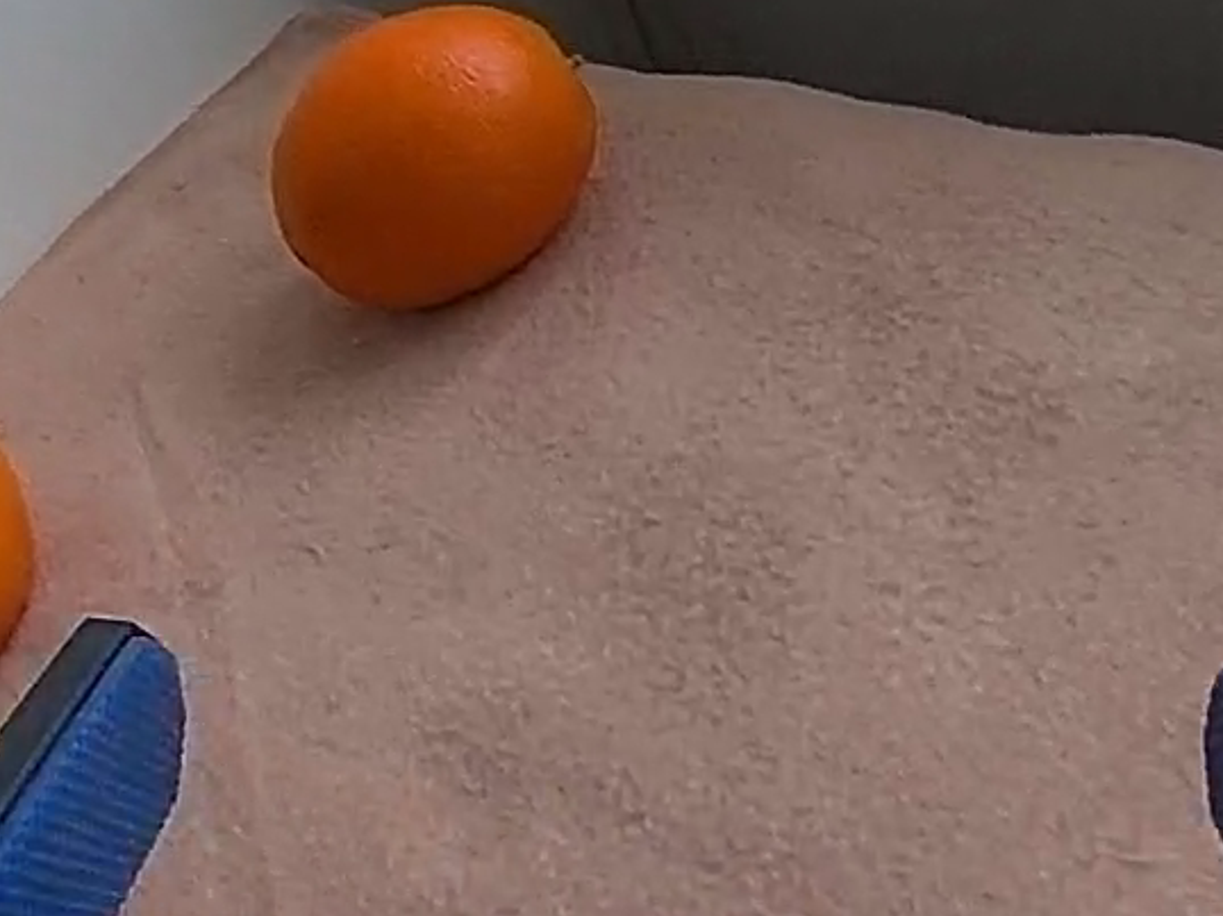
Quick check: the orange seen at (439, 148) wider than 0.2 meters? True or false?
false
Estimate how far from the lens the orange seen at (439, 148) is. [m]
0.295
